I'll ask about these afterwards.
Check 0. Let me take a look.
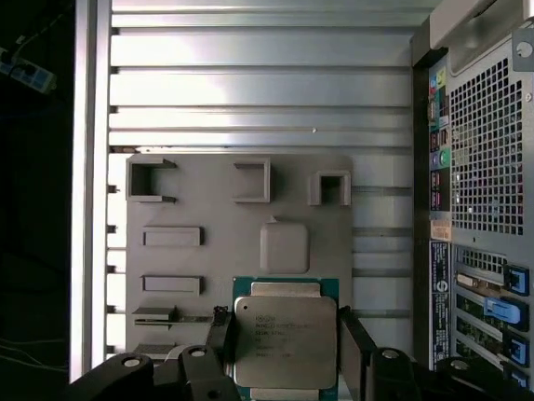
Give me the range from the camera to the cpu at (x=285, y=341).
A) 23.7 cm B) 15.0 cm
B
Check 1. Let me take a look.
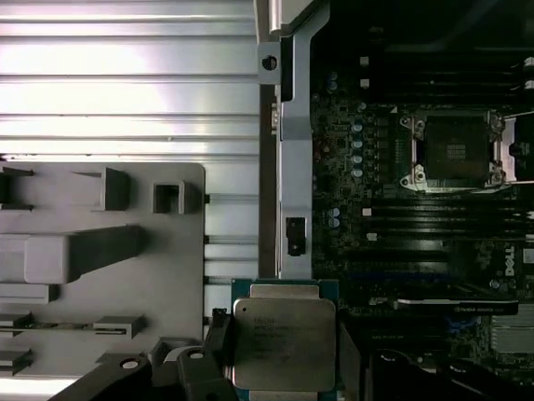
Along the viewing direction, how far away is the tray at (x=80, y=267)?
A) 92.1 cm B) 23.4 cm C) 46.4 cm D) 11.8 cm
B
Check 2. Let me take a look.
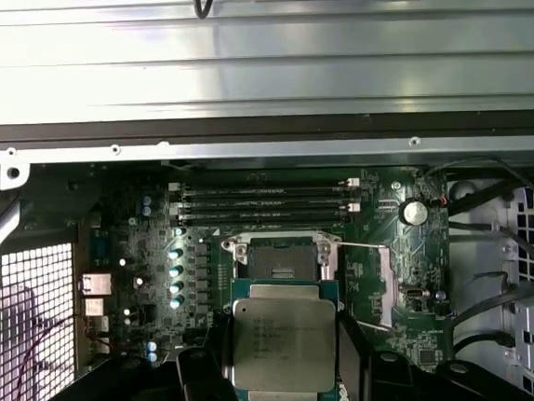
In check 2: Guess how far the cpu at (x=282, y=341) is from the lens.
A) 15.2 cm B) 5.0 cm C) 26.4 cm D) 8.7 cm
A
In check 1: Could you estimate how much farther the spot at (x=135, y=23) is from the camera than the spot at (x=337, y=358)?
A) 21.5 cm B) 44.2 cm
A
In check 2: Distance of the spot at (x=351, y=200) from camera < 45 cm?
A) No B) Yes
B
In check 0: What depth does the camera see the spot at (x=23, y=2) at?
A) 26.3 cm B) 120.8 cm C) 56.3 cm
B
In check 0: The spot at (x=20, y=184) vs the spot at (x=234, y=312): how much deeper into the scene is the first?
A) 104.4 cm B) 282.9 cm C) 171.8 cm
A
